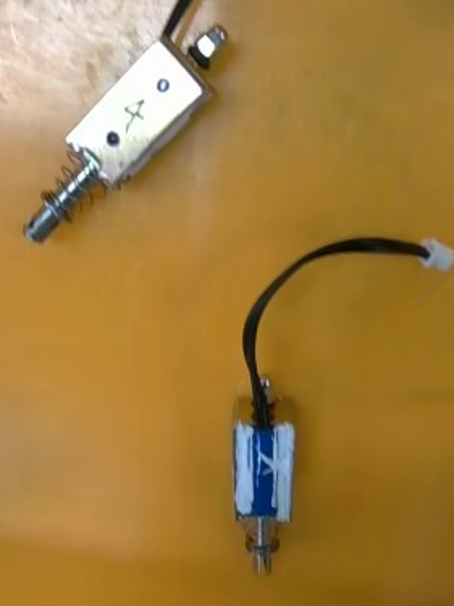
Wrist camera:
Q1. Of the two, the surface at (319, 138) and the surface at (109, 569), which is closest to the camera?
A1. surface at (319, 138)

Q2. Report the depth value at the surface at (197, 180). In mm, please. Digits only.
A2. 154

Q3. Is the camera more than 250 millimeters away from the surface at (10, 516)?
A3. No.

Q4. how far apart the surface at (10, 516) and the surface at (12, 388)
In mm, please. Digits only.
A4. 40

